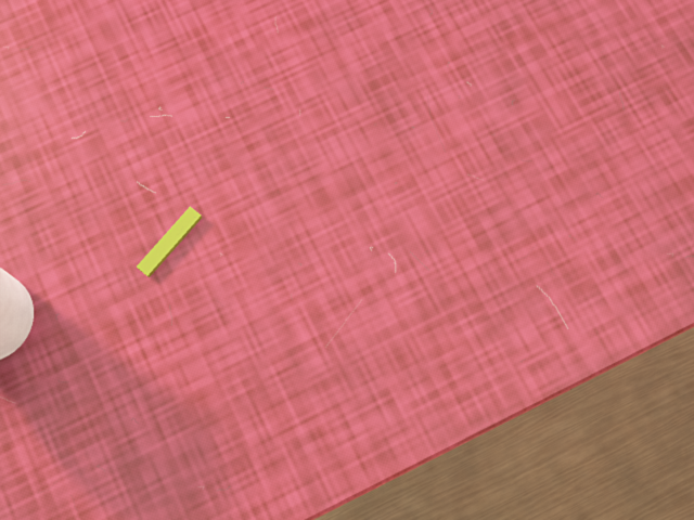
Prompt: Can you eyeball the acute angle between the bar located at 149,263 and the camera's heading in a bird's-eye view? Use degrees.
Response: 42

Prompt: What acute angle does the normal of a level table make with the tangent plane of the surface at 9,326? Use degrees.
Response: 0

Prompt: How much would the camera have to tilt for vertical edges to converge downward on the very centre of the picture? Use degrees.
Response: 16

